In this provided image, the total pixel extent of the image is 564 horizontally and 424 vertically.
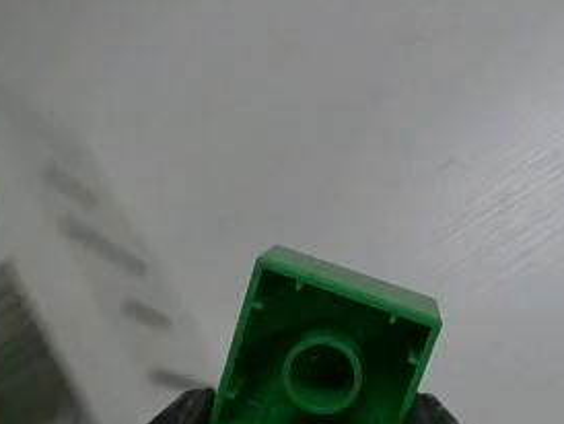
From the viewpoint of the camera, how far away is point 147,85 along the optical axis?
0.42 meters

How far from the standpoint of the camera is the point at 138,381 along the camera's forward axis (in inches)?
9.43

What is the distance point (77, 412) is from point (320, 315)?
24.3 cm

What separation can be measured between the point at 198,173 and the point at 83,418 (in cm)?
12.8

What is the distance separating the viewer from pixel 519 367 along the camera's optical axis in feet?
1.12

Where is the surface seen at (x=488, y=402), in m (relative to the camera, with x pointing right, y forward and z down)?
(0.091, 0.340, 0.083)

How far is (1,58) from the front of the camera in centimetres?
44.0

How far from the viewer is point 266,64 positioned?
40.8cm

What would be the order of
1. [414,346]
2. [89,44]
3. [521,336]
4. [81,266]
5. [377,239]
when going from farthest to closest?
[89,44] > [377,239] > [521,336] > [81,266] > [414,346]

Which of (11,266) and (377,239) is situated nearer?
(11,266)

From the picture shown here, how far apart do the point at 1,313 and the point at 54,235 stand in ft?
0.18

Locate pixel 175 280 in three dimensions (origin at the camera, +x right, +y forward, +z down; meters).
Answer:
(-0.050, 0.386, 0.033)

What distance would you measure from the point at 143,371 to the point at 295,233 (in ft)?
0.50

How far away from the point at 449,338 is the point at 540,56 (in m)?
0.14

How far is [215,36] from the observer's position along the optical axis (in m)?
0.42

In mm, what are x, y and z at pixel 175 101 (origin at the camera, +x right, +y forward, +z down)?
(-51, 413, -53)

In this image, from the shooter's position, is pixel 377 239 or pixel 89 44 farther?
pixel 89 44

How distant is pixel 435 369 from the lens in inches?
13.74

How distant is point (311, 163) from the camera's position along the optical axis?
389 mm

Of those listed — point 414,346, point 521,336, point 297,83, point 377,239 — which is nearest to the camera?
point 414,346

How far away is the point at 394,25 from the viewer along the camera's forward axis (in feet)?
1.31

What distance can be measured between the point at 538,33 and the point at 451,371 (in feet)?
0.54

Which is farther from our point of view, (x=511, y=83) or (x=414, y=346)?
(x=511, y=83)
